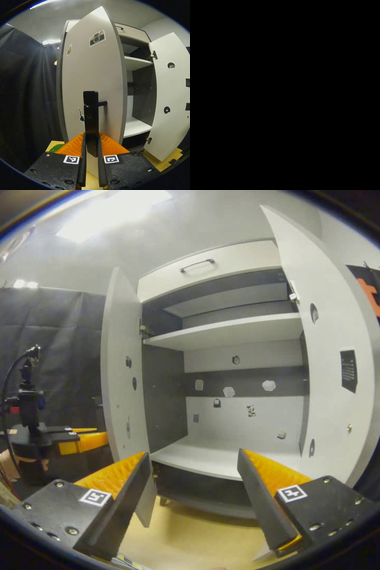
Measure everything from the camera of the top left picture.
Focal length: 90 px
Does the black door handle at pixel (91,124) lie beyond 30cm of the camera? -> no
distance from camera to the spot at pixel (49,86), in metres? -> 0.867m
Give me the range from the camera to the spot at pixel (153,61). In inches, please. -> 14.4in
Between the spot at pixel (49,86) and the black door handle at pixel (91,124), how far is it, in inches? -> 36.6in
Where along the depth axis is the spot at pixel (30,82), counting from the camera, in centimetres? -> 65.2cm
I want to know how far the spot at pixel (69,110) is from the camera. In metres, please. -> 0.253m
